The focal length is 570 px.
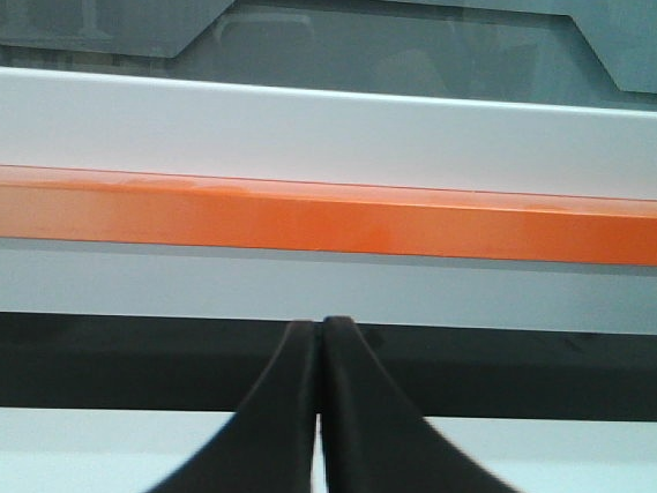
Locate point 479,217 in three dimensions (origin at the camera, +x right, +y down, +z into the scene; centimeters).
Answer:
(5.8, -1.1, 22.0)

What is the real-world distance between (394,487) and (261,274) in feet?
0.58

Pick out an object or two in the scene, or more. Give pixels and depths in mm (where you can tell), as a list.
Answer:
- glass pane [425, 44]
- orange bar [333, 217]: 213 mm
- white ledge [79, 460]: 233 mm

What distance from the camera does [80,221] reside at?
0.667 ft

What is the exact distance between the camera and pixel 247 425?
79 millimetres

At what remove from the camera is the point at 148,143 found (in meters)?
0.22

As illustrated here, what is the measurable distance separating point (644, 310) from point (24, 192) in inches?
10.12

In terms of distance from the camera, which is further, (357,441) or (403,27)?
(403,27)

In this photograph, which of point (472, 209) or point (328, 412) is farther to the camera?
point (472, 209)

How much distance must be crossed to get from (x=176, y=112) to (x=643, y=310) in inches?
8.52

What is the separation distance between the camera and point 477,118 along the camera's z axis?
0.23 m

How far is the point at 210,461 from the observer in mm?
70

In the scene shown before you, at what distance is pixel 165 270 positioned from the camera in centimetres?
23.2

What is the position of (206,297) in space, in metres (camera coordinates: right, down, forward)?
(-0.051, 0.021, 0.239)

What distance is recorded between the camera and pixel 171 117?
215mm

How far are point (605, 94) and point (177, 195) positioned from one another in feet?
3.18

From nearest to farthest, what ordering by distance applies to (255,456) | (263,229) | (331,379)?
(255,456), (331,379), (263,229)

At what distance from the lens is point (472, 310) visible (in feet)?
0.83
